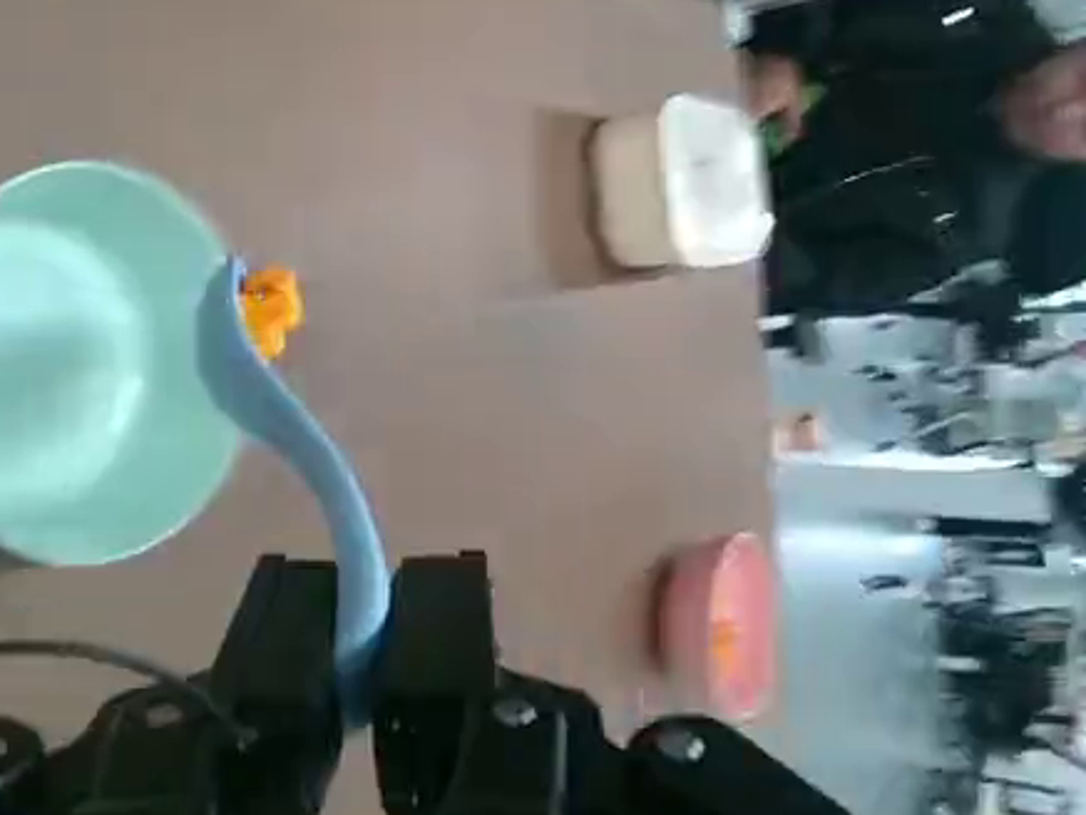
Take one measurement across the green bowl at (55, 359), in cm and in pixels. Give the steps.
Actual size ~ 11.8 cm
Edge pixels: (38, 169), (64, 565)
Apparent size = sqrt((64 - 38)**2 + (565 - 169)**2) = 397 px
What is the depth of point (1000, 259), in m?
1.668
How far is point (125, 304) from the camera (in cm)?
34.3
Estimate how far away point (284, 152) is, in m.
0.425
